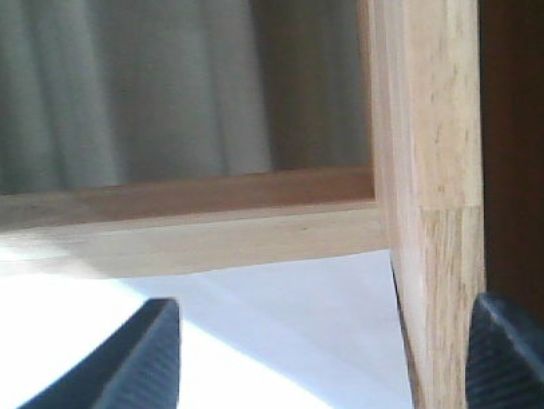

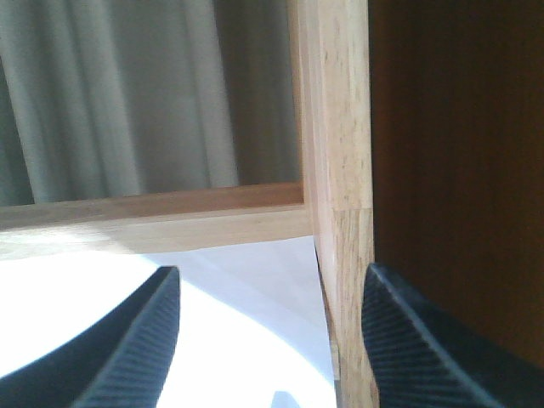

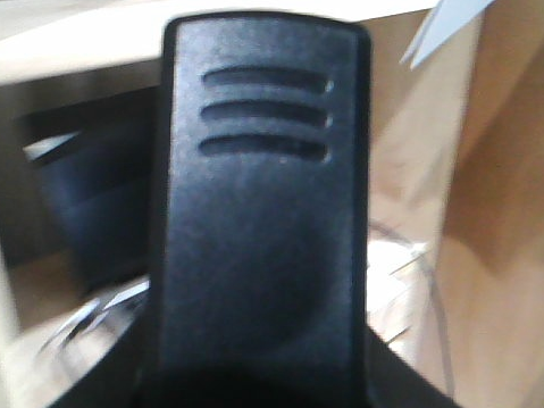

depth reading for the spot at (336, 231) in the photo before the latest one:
16 centimeters
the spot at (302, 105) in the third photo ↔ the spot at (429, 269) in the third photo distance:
81 centimeters
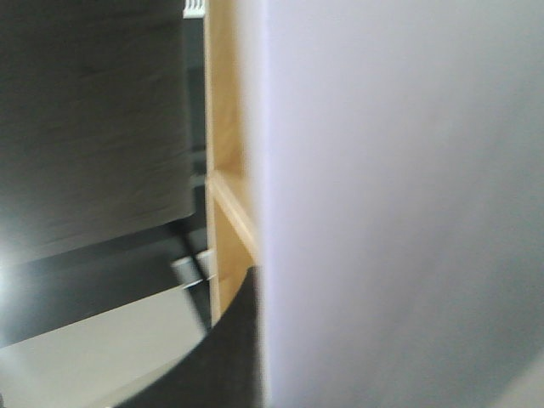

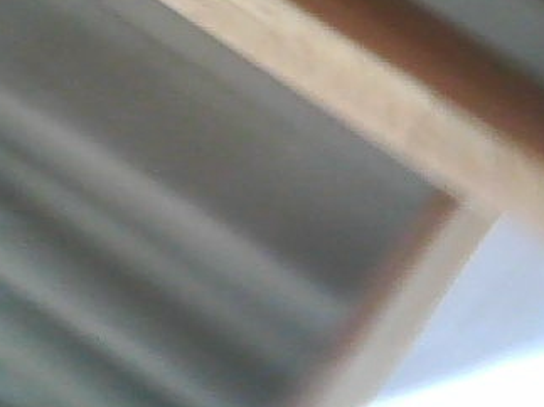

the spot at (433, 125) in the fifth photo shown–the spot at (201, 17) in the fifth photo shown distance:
6 centimeters
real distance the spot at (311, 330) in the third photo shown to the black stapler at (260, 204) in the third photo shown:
2 centimeters
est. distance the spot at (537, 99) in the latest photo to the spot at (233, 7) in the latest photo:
7 centimeters
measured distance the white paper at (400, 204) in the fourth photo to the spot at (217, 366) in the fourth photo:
6 centimeters
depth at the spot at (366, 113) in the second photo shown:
15 centimeters
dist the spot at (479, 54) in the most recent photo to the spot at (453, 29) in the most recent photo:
1 centimeter
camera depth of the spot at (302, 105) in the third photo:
9 centimeters
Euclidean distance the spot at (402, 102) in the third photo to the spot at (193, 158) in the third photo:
71 centimeters
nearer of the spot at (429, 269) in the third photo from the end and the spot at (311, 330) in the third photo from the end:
the spot at (311, 330) in the third photo from the end
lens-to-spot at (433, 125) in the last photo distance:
18 centimeters
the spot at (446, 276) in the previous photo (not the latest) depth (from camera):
11 centimeters
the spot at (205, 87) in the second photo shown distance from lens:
55 centimeters
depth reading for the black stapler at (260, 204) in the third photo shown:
9 centimeters
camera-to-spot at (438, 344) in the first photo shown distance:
17 centimeters
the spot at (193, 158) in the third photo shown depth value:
9 centimeters
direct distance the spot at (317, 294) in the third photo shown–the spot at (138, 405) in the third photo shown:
3 centimeters
